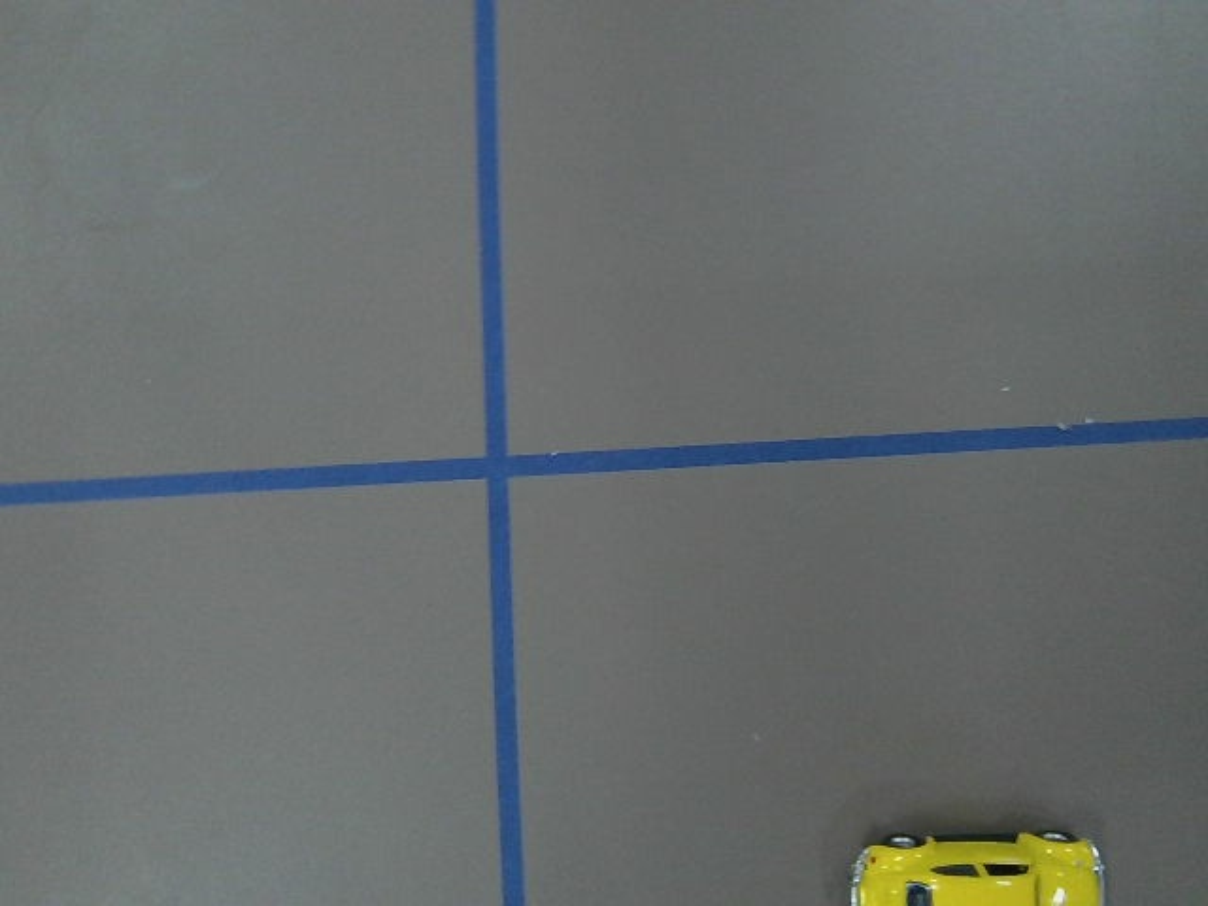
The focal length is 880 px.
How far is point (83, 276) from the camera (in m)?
0.402
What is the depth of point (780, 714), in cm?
40.0
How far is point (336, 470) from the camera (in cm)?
40.0
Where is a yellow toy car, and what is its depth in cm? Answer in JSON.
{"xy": [1050, 867], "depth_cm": 36.6}
